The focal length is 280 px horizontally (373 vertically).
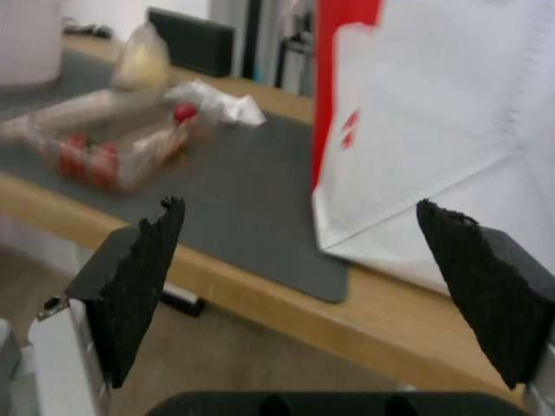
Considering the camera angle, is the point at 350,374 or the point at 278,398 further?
the point at 350,374

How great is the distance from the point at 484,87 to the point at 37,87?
501 millimetres

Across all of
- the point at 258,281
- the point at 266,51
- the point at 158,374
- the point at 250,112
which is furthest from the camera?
the point at 266,51

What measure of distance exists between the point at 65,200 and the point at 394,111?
10.01 inches

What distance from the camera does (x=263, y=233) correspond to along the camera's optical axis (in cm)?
24.4

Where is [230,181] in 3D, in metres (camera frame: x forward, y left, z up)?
(0.300, 0.051, 0.022)

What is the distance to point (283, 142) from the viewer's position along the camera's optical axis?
0.43 metres

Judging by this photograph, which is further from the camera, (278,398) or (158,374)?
(158,374)

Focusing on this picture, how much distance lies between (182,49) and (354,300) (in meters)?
0.71

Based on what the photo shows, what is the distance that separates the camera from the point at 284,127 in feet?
1.63

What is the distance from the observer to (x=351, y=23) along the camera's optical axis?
0.20m

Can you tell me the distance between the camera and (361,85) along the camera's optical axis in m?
0.20

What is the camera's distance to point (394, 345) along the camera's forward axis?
0.612 ft

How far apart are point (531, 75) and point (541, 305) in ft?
0.48

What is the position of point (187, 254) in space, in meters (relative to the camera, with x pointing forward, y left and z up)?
(0.209, 0.067, -0.025)

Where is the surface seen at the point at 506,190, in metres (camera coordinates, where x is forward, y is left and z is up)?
(0.183, -0.148, 0.009)

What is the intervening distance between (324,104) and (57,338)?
8.66 inches

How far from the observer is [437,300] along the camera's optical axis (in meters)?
0.22

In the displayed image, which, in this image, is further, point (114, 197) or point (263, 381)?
point (263, 381)

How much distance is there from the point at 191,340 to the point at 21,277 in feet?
2.56

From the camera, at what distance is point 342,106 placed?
0.703 ft

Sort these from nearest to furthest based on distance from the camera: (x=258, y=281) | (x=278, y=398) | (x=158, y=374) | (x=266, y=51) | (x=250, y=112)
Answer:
(x=278, y=398) < (x=258, y=281) < (x=250, y=112) < (x=158, y=374) < (x=266, y=51)

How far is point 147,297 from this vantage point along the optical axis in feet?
0.30
